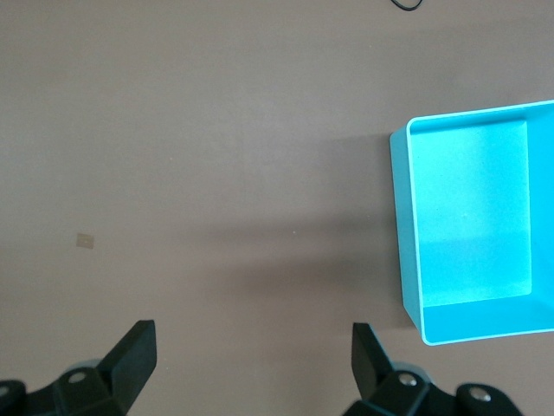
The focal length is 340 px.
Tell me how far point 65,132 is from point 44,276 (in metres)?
0.252

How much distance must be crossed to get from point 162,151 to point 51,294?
1.051ft

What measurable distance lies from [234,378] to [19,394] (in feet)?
1.802

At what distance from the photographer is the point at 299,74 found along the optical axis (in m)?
0.530

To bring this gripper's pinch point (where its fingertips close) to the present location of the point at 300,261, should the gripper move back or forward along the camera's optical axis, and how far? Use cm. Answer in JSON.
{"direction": "forward", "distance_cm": 40.2}

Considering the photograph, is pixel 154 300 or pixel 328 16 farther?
pixel 154 300

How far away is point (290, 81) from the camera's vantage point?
0.531m

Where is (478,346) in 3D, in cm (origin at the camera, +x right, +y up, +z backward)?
(34.8, -23.9, -57.9)

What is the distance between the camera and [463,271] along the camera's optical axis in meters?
0.562

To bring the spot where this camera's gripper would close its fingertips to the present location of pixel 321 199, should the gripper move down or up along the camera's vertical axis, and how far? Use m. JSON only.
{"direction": "up", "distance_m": 0.076}

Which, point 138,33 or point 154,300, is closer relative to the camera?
point 138,33

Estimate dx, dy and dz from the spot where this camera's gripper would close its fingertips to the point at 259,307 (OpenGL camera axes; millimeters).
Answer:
(-23, -109, -413)

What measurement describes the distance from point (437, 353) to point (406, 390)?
574mm

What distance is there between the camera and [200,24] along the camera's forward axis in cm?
52.3

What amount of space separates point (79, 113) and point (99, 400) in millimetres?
564

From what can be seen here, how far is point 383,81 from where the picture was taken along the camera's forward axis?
0.529m

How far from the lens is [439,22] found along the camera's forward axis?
51.8 centimetres

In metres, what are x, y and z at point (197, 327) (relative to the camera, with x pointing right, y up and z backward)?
(-0.142, -0.205, -0.582)

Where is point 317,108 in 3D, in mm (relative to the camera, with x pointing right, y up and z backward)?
(61, 161, -536)

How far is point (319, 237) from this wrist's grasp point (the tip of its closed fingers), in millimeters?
404

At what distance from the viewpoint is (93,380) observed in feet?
0.348

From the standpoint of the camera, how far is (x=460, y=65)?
0.525m

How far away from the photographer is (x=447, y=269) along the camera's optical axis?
1.844 feet

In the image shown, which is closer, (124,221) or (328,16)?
(328,16)

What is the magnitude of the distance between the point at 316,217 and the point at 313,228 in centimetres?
1.8
